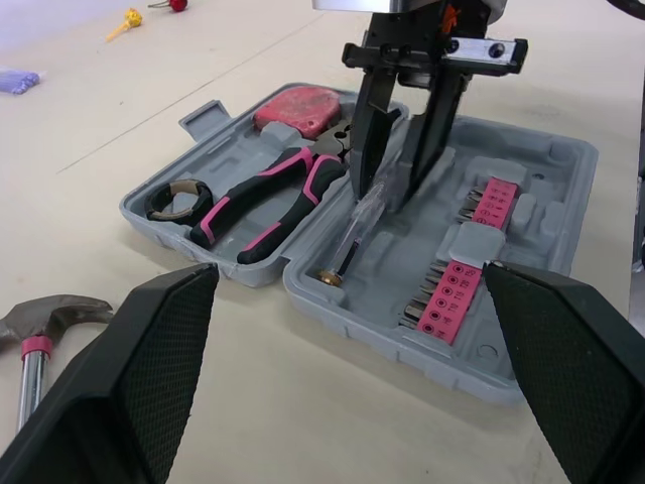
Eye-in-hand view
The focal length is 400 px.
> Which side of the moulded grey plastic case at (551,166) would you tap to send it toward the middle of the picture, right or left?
Right
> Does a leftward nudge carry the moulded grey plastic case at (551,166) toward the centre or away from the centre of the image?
Toward the centre
